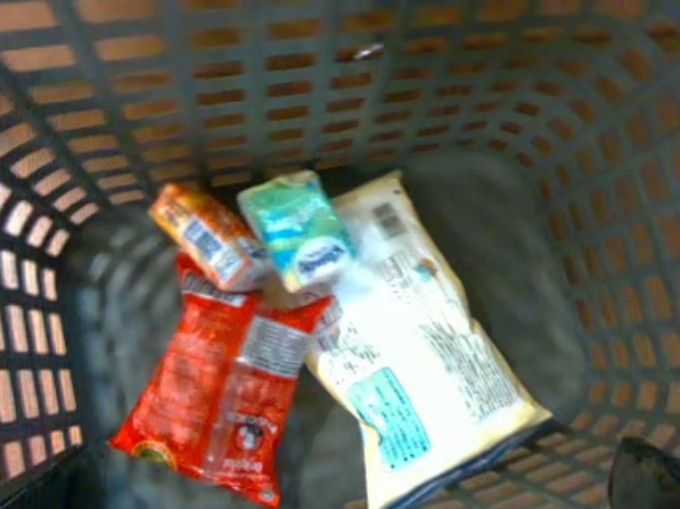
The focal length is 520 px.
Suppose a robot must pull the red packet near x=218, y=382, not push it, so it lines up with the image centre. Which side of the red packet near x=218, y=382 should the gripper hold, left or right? Right.
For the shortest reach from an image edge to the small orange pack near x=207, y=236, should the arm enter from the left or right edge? Left.
